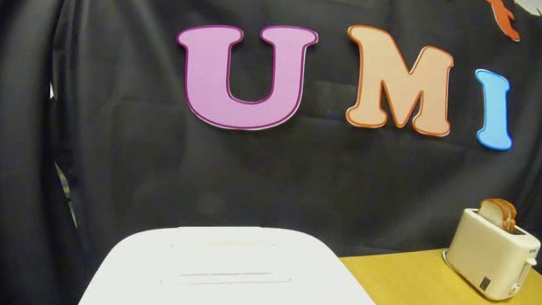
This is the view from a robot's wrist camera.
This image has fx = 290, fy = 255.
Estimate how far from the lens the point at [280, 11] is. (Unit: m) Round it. 0.60 m.
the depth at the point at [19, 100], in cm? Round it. 39 cm.
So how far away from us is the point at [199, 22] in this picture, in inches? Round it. 24 in.
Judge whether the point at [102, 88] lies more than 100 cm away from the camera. No.
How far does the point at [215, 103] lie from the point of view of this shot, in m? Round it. 0.61 m.
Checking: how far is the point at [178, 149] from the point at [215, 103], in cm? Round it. 14 cm.
